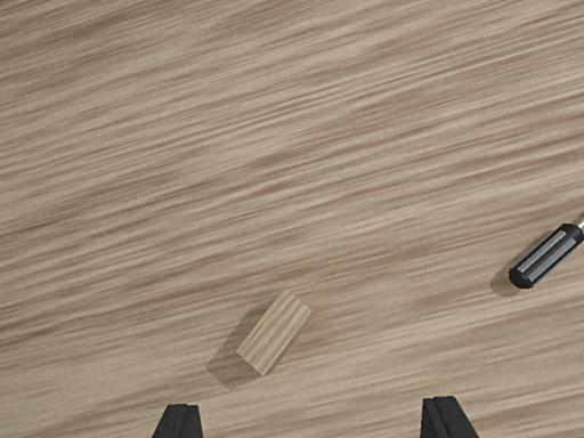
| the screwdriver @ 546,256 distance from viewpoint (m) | 0.242 |
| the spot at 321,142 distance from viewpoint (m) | 0.305 |
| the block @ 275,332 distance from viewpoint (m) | 0.244 |
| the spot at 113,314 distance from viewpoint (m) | 0.294 |
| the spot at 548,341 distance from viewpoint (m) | 0.243 |
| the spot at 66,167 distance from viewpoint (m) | 0.336 |
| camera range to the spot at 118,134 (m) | 0.337 |
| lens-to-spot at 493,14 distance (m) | 0.310 |
